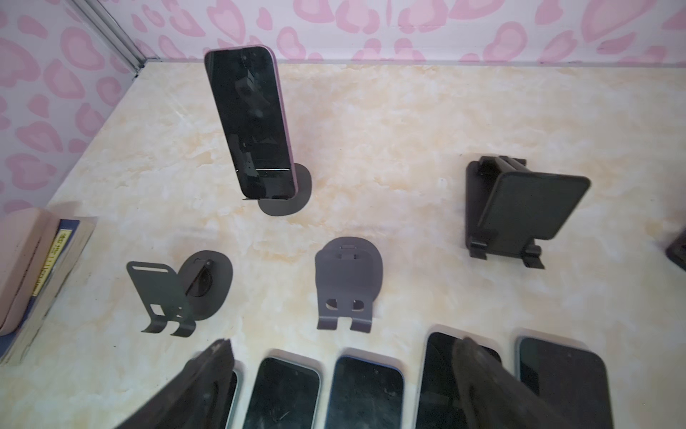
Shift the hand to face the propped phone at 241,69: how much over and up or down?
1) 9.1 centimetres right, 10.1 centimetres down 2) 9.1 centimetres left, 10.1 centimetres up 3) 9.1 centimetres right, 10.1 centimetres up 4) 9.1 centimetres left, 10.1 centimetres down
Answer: 2
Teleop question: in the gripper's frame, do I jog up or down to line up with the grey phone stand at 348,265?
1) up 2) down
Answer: 2
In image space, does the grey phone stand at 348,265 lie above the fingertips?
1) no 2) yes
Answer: 2
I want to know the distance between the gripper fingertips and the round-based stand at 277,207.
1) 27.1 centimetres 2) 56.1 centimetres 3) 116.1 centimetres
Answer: 1
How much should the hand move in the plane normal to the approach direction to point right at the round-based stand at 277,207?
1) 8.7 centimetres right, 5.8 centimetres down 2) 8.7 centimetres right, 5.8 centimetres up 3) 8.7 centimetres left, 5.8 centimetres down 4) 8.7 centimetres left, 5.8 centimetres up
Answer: 3
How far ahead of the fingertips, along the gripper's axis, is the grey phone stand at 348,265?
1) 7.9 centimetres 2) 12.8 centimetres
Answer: 2
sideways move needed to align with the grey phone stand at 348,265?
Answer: 1.0 centimetres right
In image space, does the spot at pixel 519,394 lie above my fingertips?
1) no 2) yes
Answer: 1
